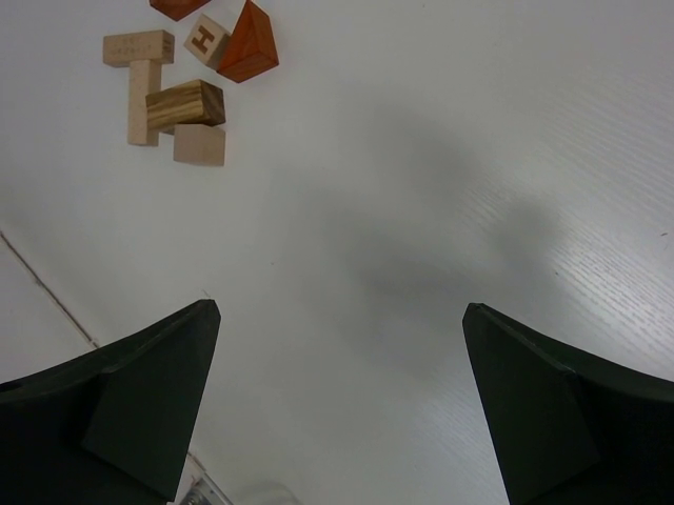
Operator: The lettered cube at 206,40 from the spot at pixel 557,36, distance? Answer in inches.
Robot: Roughly 9.9 inches in a straight line.
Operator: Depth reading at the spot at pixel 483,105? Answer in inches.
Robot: 10.8 inches, roughly.
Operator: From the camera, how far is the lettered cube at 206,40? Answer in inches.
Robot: The camera is 12.7 inches from the lettered cube at 206,40.
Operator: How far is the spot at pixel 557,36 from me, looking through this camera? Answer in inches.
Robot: Estimated at 10.1 inches.
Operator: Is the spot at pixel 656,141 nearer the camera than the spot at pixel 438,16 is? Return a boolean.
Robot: true
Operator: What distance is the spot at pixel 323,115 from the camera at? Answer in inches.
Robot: Approximately 12.6 inches.
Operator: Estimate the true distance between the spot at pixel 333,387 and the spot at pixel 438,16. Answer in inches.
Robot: 11.2 inches
